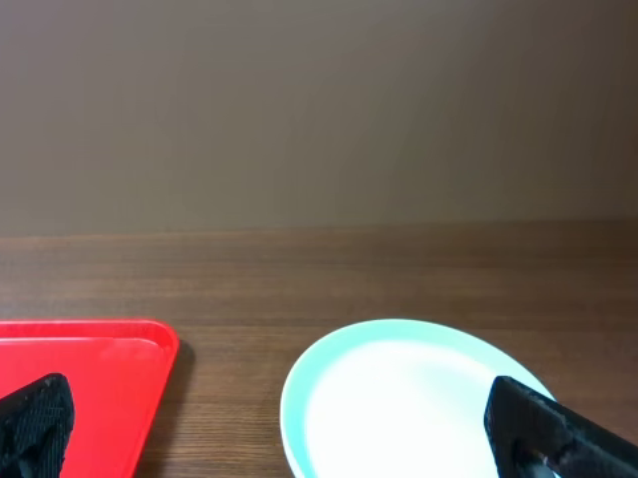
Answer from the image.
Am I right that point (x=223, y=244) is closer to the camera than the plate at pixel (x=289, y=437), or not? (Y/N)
N
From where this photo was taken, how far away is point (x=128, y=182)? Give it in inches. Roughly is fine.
About 23 in
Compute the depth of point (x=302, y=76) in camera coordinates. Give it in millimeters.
About 537 mm
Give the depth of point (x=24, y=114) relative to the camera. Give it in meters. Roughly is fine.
About 0.53 m
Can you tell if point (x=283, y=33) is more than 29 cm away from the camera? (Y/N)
Y
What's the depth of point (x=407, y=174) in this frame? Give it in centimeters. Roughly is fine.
About 61 cm
